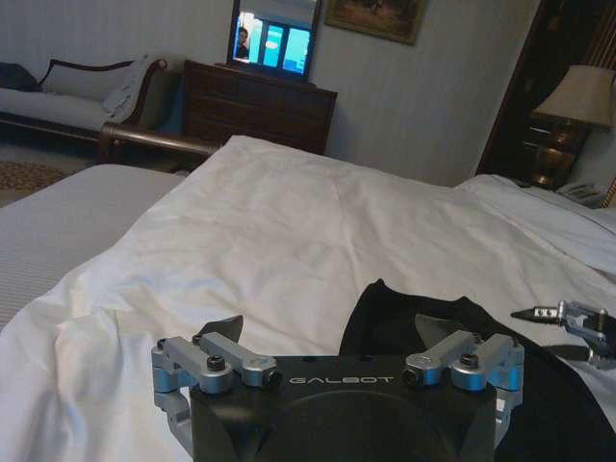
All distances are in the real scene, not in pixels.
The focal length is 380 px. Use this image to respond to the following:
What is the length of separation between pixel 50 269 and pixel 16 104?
2.554 metres

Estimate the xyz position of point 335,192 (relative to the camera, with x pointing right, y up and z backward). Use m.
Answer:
(0.072, 0.121, -1.060)

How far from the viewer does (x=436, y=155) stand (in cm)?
360.6

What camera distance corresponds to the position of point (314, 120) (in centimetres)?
297.4

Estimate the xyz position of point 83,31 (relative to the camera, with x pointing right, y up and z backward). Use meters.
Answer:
(-1.848, 1.675, -3.068)

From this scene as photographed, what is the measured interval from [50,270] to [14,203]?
0.407m

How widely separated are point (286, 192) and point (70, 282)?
0.564 meters

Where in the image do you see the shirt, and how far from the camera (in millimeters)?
(385, 322), 484 millimeters

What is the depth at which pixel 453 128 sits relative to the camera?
351.6 centimetres

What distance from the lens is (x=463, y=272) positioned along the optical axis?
761mm

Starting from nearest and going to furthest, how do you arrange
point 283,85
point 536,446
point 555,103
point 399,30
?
point 536,446, point 555,103, point 283,85, point 399,30

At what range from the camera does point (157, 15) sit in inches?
120.12

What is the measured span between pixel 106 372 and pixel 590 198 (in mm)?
2467

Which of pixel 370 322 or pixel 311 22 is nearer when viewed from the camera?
pixel 370 322

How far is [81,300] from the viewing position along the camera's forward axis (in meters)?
0.486

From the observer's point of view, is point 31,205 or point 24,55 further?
point 24,55

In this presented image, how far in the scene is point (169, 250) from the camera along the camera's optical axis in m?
0.581

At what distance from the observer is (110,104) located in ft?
9.205
